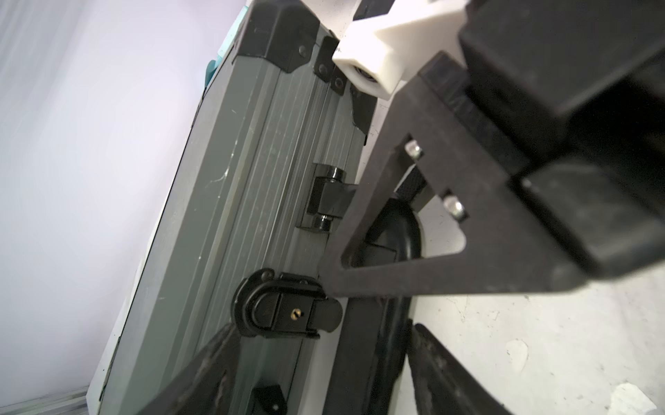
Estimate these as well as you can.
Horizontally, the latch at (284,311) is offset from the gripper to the left.
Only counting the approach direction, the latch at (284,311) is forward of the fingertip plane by 0.019 meters.
